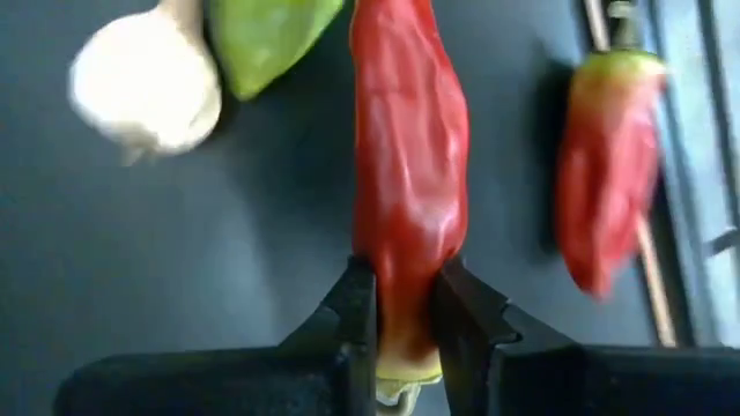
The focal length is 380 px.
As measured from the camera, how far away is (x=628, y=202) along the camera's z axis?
7.06 inches

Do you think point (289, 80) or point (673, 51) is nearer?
point (289, 80)

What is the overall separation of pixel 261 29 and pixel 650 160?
0.183 meters

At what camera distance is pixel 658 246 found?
0.237m

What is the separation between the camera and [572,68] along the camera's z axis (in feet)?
0.671

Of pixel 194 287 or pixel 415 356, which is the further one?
pixel 194 287

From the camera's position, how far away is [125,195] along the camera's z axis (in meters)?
0.157

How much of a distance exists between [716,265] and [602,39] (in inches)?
6.41

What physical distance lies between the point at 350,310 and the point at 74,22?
162 mm

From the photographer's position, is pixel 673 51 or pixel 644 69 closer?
pixel 644 69

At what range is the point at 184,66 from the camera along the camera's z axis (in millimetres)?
135

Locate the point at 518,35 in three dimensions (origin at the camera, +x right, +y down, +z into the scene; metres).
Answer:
(0.073, -0.090, 0.193)

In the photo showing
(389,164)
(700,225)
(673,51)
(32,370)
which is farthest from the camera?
(700,225)

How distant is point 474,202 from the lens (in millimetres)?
201

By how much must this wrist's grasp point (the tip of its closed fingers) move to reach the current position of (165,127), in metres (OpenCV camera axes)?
(-0.085, -0.047, 0.023)

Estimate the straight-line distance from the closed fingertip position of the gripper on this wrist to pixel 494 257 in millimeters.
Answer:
116

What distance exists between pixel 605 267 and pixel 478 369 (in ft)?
0.489

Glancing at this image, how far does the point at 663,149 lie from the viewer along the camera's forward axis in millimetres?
208

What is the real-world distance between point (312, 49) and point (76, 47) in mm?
92

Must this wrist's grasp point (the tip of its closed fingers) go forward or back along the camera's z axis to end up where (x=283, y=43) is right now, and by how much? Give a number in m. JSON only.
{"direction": "forward", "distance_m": 0.023}

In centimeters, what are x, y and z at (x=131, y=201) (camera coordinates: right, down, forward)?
(-10.4, -0.3, 15.8)

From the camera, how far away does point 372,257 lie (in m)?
0.094

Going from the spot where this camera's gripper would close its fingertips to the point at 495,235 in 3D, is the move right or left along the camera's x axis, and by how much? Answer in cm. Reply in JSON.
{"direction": "right", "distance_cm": 5.5}

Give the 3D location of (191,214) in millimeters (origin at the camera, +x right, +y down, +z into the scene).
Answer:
(-82, 2, 165)

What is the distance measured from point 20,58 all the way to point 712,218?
0.359 m

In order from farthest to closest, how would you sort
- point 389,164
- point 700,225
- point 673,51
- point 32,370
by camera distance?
1. point 700,225
2. point 673,51
3. point 32,370
4. point 389,164

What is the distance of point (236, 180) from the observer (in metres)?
0.168
